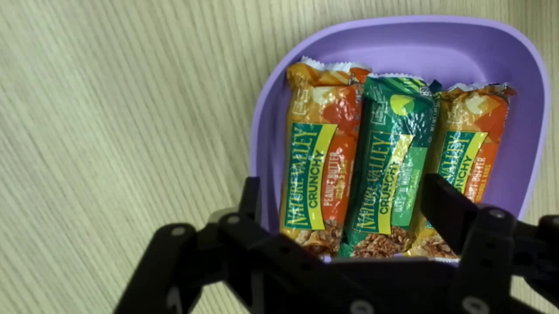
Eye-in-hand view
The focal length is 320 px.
Compute the depth of the point at column 224, row 141 in camera coordinates. -> 0.201 metres
In terms of distance to the camera, which is greater: the point at column 322, row 137 or the point at column 333, row 250? -> The point at column 333, row 250
Compute the norm of the vector from the point at column 347, row 198 to the point at column 294, row 85. -> 0.075 metres
Need depth of the point at column 294, row 85 from the camera. -> 0.176 metres
Tell me the distance between the camera and the point at column 349, row 154. -> 0.182 metres
